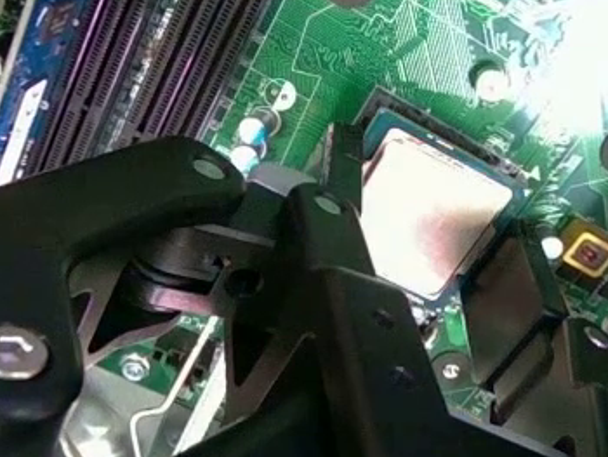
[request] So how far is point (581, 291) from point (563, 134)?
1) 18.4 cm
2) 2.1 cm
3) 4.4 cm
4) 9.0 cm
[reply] 3
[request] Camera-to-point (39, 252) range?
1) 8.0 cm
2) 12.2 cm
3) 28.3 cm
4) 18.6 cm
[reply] 1
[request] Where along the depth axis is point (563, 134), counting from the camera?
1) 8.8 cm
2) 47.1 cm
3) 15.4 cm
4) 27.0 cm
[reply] 3
